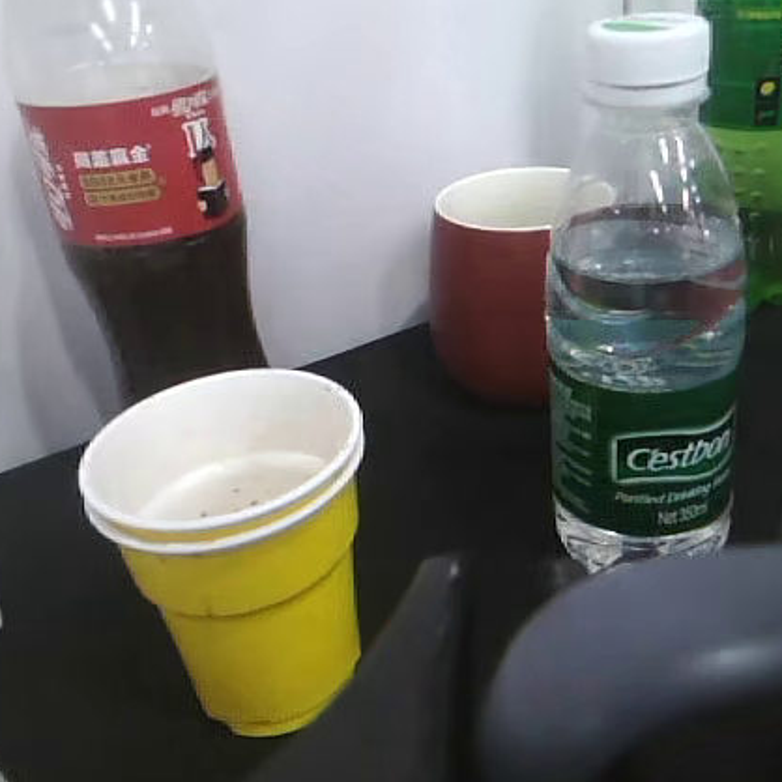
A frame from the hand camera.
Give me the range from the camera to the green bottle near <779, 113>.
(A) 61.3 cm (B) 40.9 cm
B
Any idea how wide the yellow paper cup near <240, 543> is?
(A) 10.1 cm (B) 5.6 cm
B
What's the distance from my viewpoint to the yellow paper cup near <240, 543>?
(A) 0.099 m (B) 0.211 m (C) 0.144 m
B
